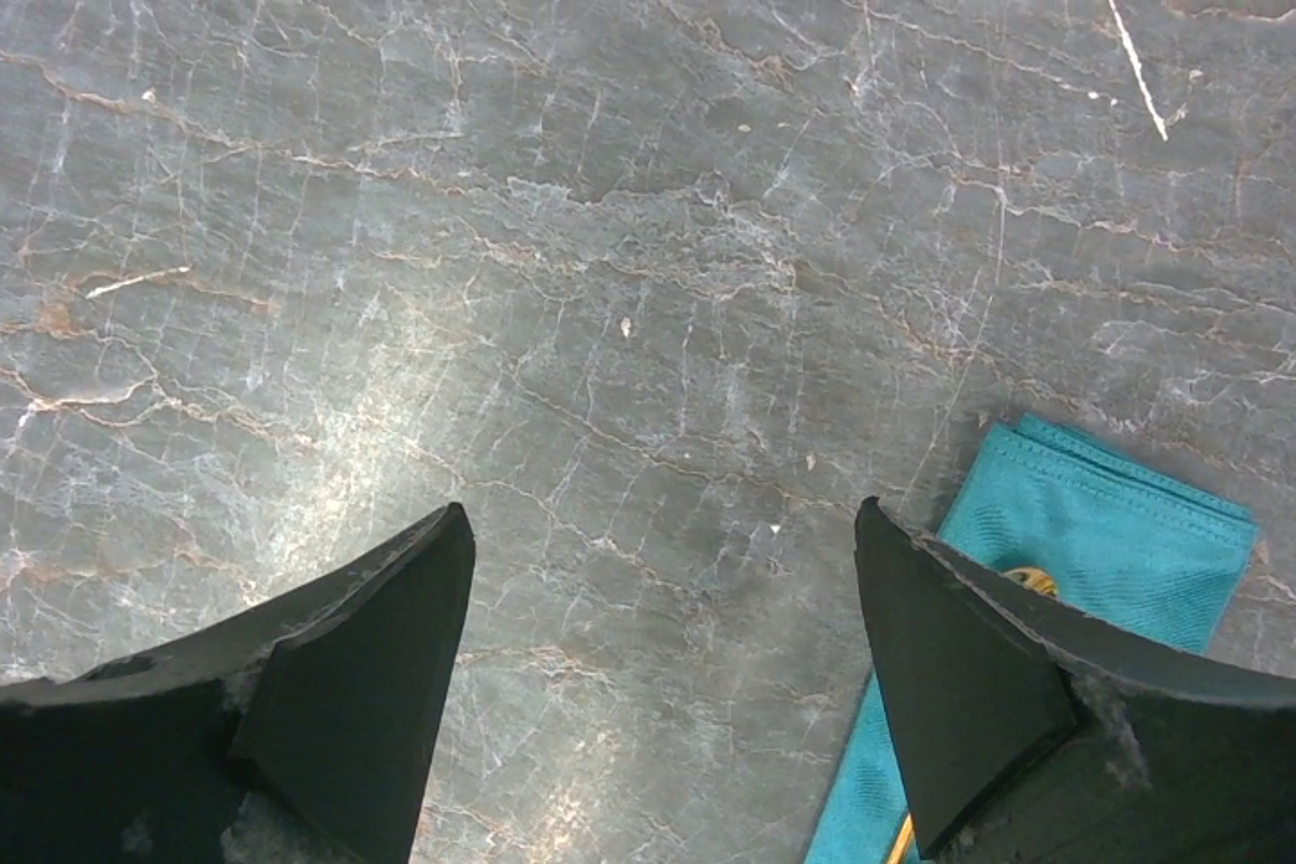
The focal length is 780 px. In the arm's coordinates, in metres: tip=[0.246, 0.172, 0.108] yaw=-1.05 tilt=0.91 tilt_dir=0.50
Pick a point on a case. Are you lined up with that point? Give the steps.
Case: at (1100, 522)
Where the gripper would land, going straight down: (658, 494)
Offset right in the picture ≈ 0.134 m
Offset up in the picture ≈ -0.008 m
Picture right, in the arm's axes = (cos(yaw), sin(yaw)) = (cos(-1.05), sin(-1.05)) = (0.498, -0.867)
Picture up, in the arm's axes = (-sin(yaw), cos(yaw)) = (0.867, 0.498)
Move = offset right × picture right + offset up × picture up = 0.134 × (0.498, -0.867) + (-0.008) × (0.867, 0.498) = (0.060, -0.120) m
Target = tip + move = (0.246, 0.172) + (0.060, -0.120) = (0.306, 0.052) m
Distance to move = √(0.060² + (-0.120)²) = 0.134 m
Lined up (within 0.02 m)? 0.134 ≥ 0.02, so no
